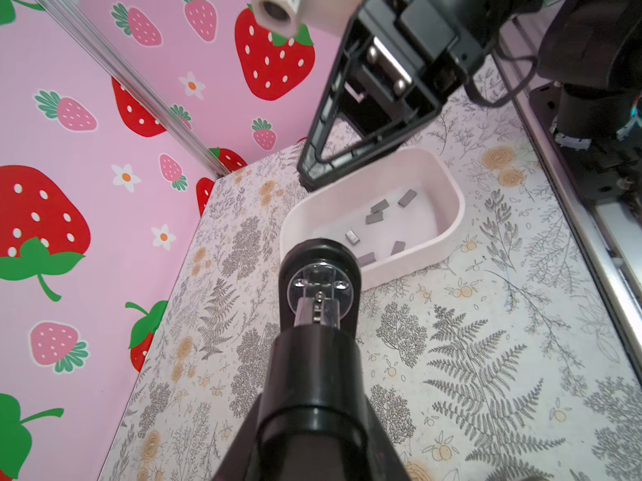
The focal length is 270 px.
**Question:** farther from camera: pixel (x=6, y=268) than pixel (x=373, y=279)? (yes/no)
**Answer:** Yes

**Question:** Please tell me the depth of pixel (x=158, y=418) as seen from the camera.
**Answer:** 43.9 centimetres

**Question:** What is the Euclidean distance between pixel (x=6, y=268) and the white tray @ (x=452, y=199)?
**Answer:** 68.3 centimetres

**Question:** please estimate depth for pixel (x=489, y=293)
**Answer:** 30.2 centimetres

**Question:** Out of pixel (x=311, y=81) and the white tray @ (x=452, y=199), which one is the farther away?
**Answer:** Pixel (x=311, y=81)

**Question:** How far away from the viewer does pixel (x=283, y=19) sit?
**Answer:** 18.8 centimetres

**Question:** Estimate the real-world distance between pixel (x=283, y=19) and pixel (x=311, y=81).
**Answer:** 48.6 centimetres

